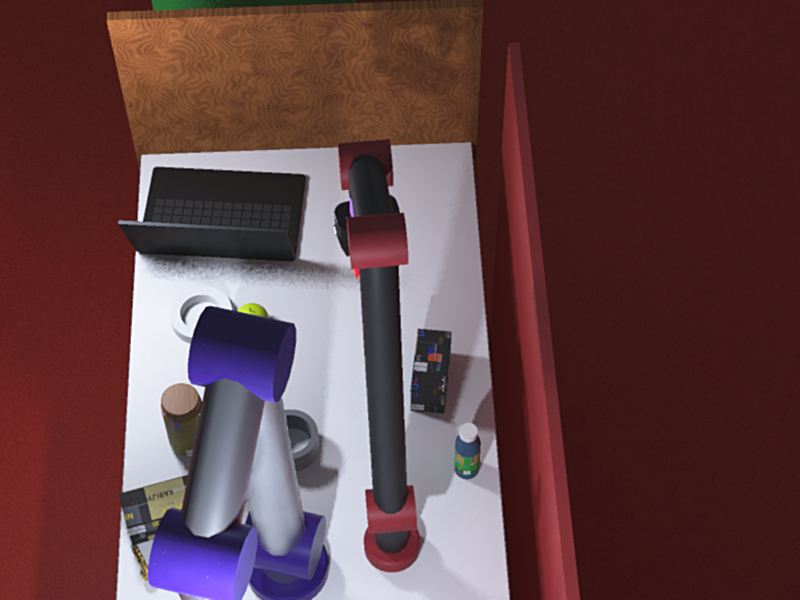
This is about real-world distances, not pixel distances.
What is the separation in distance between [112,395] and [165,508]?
1.067m

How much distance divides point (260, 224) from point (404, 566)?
2.517 ft

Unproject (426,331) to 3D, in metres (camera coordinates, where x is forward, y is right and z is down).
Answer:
(3.023, 0.047, 0.056)

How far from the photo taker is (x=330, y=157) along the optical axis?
3341mm

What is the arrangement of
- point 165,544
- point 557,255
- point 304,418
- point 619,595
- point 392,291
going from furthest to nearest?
point 557,255
point 619,595
point 304,418
point 392,291
point 165,544

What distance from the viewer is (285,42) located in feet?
10.166

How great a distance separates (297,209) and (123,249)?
960 mm

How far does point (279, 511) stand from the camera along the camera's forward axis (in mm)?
2557

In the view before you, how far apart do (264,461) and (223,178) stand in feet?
3.361

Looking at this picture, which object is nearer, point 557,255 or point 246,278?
point 246,278

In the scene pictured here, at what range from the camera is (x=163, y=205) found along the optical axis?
3262mm

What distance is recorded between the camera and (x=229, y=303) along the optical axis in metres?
3.120

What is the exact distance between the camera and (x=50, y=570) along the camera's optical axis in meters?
3.618

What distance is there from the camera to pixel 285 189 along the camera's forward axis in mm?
3283

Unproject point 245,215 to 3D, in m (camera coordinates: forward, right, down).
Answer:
(3.247, -0.296, -0.162)

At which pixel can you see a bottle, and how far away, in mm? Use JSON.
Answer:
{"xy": [467, 452], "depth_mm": 2861}

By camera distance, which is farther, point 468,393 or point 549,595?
point 468,393

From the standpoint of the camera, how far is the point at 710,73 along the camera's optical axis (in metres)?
4.389

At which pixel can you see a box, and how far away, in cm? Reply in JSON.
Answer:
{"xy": [430, 371], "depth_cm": 297.6}
